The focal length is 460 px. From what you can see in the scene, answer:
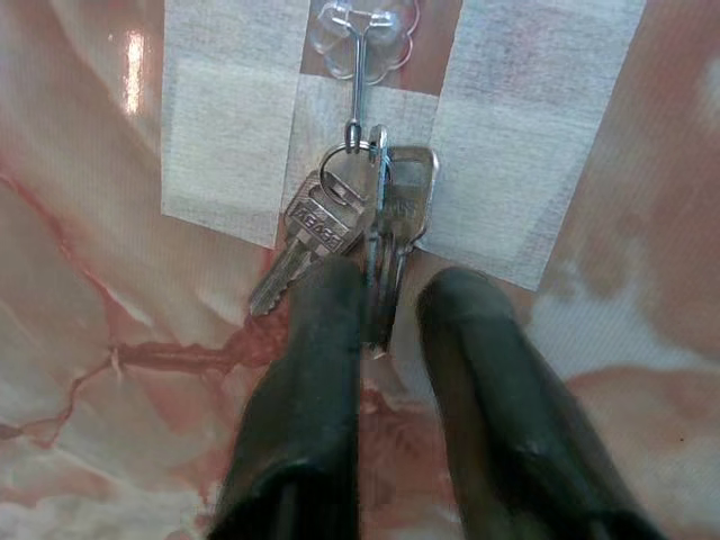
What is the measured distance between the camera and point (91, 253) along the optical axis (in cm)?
13.5

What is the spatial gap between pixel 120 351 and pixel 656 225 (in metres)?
0.16

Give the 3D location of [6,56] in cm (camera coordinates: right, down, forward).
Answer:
(-8.9, -5.4, 11.3)

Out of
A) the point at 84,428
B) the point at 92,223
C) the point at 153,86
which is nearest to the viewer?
the point at 153,86

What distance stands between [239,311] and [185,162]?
0.04 meters

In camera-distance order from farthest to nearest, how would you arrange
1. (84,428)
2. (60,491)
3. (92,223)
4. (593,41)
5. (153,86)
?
(60,491), (84,428), (92,223), (153,86), (593,41)

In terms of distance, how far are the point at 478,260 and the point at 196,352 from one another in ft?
0.30

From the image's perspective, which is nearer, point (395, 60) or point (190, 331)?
point (395, 60)

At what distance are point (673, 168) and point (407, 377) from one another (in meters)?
0.08

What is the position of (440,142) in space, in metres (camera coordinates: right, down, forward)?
(0.017, -0.029, 0.102)

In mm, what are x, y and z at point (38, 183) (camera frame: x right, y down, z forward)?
(-92, -26, 128)

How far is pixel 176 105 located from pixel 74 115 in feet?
0.10

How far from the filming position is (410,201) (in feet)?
0.35

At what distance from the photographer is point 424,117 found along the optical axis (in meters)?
0.10

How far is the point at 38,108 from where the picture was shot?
11.7 centimetres

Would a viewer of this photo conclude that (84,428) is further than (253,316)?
Yes

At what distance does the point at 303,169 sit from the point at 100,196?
60 millimetres

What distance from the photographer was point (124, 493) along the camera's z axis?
0.612ft

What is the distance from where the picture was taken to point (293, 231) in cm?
11.8

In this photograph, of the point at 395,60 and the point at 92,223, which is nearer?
the point at 395,60

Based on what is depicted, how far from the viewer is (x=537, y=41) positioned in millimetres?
90

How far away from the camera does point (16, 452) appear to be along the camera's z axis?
0.19 m

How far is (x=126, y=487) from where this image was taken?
0.605ft
